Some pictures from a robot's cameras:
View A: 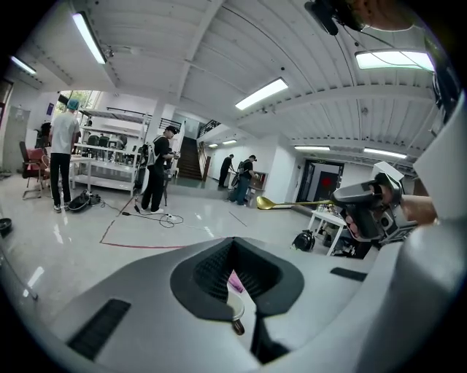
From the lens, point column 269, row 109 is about 2.25 m away.
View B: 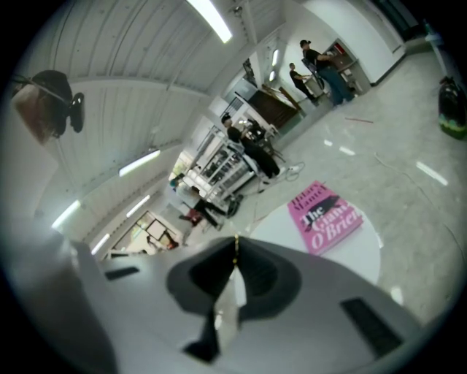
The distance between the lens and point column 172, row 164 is 4.33 m.
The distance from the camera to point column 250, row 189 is 2.85 m.
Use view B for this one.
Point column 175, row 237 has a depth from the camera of 5.05 m.
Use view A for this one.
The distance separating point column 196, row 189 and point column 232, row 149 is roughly 3.06 m.
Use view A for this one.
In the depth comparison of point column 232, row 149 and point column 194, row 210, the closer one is point column 194, row 210.
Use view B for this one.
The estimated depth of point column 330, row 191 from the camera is 0.30 m.
